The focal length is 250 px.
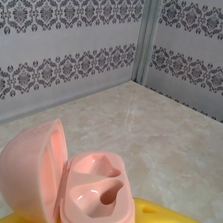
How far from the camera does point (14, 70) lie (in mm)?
514

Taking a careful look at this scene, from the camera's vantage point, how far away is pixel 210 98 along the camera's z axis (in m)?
0.70

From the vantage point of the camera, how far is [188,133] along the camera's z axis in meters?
0.56

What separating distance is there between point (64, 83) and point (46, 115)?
0.12 metres

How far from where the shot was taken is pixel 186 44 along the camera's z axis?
0.70 meters

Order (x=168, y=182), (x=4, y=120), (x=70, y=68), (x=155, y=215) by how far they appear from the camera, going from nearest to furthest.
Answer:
1. (x=155, y=215)
2. (x=168, y=182)
3. (x=4, y=120)
4. (x=70, y=68)

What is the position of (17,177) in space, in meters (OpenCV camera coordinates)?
(-0.024, 0.017, 0.063)

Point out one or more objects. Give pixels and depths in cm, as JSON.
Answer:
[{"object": "lid", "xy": [33, 178], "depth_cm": 6.2}]

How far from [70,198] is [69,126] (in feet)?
1.52

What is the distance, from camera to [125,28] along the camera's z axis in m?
0.71

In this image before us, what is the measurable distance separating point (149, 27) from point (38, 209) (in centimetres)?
75.0

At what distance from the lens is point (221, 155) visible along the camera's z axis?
1.665 ft

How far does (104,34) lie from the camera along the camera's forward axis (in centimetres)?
66.1

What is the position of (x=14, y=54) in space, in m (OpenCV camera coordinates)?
(-0.196, -0.115, 0.500)

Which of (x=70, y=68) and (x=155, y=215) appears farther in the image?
(x=70, y=68)

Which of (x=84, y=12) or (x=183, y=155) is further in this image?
(x=84, y=12)

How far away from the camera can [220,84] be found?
671 millimetres

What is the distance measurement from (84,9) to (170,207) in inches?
17.97
